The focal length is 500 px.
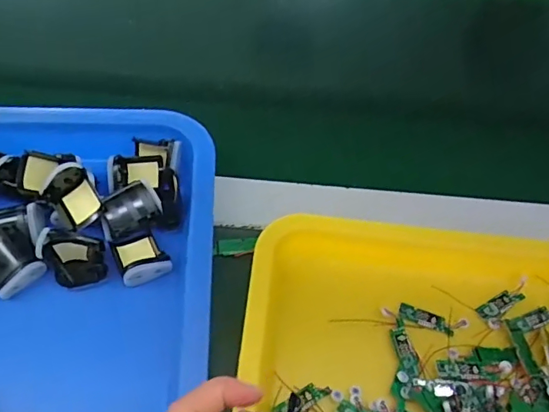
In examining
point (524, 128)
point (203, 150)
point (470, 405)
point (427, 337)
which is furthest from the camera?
point (524, 128)

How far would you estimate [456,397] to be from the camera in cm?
33.6

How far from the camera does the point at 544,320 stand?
37.4 centimetres

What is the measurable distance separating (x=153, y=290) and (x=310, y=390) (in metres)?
0.133

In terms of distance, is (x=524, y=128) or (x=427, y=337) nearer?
(x=427, y=337)

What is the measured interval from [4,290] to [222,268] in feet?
0.505

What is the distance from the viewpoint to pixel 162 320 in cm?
36.0

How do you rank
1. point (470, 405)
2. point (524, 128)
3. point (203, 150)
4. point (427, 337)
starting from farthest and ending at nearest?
point (524, 128), point (203, 150), point (427, 337), point (470, 405)

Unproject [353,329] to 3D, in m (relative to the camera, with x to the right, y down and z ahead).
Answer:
(0.058, 0.090, 0.368)

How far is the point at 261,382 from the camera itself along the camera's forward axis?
326 millimetres

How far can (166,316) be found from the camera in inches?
14.22

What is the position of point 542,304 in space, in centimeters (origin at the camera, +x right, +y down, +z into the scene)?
(20.5, 7.6, 38.6)

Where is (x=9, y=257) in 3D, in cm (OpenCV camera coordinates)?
(-19.0, 3.7, 36.1)

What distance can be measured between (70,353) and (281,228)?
0.567 feet

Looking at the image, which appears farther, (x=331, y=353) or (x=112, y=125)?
(x=112, y=125)

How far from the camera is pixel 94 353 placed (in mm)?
356

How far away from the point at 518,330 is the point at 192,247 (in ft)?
0.802

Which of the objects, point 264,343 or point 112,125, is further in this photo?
point 112,125

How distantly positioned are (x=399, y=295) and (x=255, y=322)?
115 millimetres

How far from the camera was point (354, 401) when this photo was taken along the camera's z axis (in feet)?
1.100

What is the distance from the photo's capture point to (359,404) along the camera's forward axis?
334 mm

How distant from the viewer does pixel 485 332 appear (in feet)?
1.213

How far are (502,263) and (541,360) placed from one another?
0.248 feet
